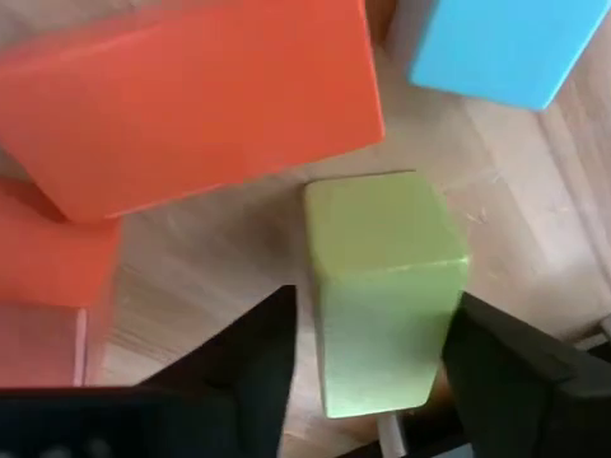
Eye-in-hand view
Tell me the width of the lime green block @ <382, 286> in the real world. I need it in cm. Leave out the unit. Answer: 2.9
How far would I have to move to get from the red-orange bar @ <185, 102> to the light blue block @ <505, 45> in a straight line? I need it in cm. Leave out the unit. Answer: 5.2
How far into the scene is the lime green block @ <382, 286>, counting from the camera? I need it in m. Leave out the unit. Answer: 0.077
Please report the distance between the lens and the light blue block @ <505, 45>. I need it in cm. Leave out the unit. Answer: 6.6
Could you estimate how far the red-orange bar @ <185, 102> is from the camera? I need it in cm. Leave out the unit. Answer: 6.4
